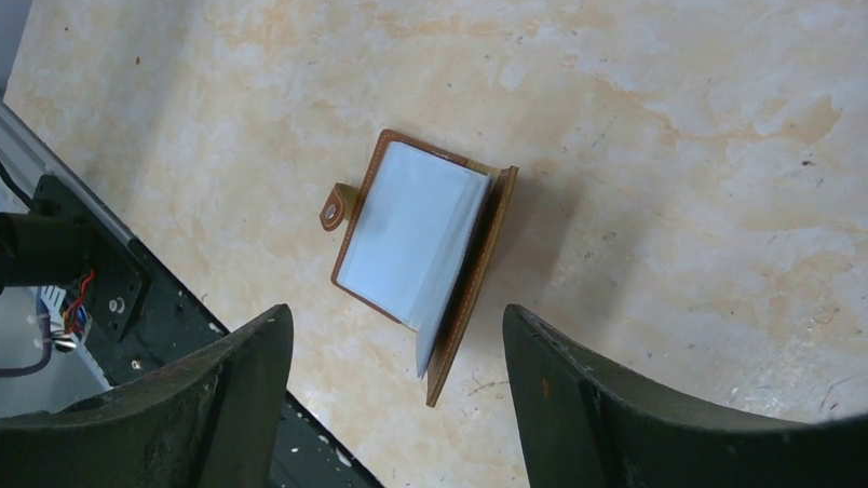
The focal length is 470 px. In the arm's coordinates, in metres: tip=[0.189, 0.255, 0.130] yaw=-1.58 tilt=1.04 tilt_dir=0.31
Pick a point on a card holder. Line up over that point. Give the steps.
Card holder: pixel (417, 257)
Where the gripper would land: (503, 305)
Offset right in the picture: about -0.046 m
Offset up in the picture: about 0.027 m
Picture right, in the arm's axes = (cos(yaw), sin(yaw)) = (cos(-1.58), sin(-1.58)) = (-0.009, -1.000)
Picture up, in the arm's axes = (-sin(yaw), cos(yaw)) = (1.000, -0.009)
Move = offset right * picture right + offset up * picture up = -0.046 * (-0.009, -1.000) + 0.027 * (1.000, -0.009) = (0.027, 0.046) m
Goal = tip + move = (0.189, 0.255) + (0.027, 0.046) = (0.216, 0.301) m
Distance to move = sqrt(0.027^2 + 0.046^2) = 0.053 m
Lined up already (within 0.02 m)? 0.053 >= 0.02, so no
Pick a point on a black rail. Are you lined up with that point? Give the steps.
Black rail: pixel (181, 309)
Where the gripper would land: (503, 305)
Offset right in the picture: about -0.265 m
Offset up in the picture: about -0.008 m
Picture right, in the arm's axes = (cos(yaw), sin(yaw)) = (cos(-1.58), sin(-1.58)) = (-0.009, -1.000)
Picture up, in the arm's axes = (-sin(yaw), cos(yaw)) = (1.000, -0.009)
Move = offset right * picture right + offset up * picture up = -0.265 * (-0.009, -1.000) + (-0.008) * (1.000, -0.009) = (-0.006, 0.265) m
Goal = tip + move = (0.189, 0.255) + (-0.006, 0.265) = (0.183, 0.520) m
Distance to move = sqrt((-0.006)^2 + 0.265^2) = 0.265 m
Lined up (within 0.02 m)? 0.265 >= 0.02, so no
